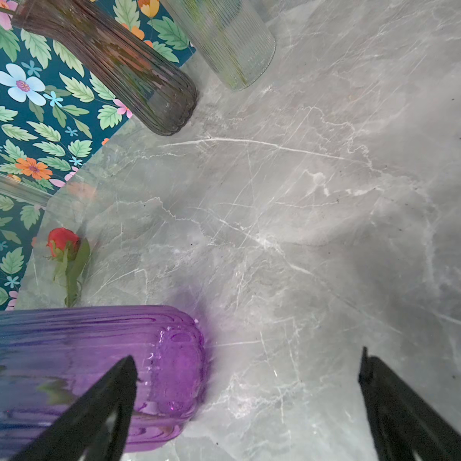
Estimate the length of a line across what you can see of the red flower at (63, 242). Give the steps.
Real size ~ 5.5 cm
Endpoints: (48, 241), (78, 244)
Size in pixels = sqrt((78 - 48)**2 + (244 - 241)**2) = 30 px
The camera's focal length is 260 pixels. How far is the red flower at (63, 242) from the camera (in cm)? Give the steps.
Distance = focal length * real size / size in pixels = 260 * 5.5 / 30 = 47.7 cm
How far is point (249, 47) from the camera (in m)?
0.320
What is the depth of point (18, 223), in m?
0.783
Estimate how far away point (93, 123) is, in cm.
64.8
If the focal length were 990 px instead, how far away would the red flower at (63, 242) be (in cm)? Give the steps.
Distance = focal length * real size / size in pixels = 990 * 5.5 / 30 = 181.5 cm
